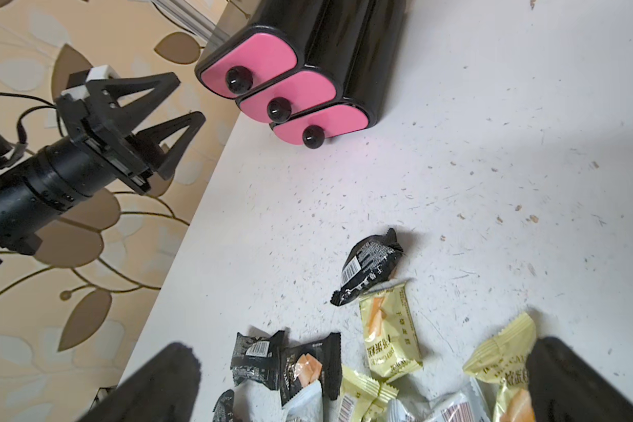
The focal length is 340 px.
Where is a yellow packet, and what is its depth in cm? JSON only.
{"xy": [393, 356], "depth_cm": 27.1}
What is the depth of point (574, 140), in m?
0.27
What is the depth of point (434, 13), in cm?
46.2
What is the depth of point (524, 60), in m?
0.33
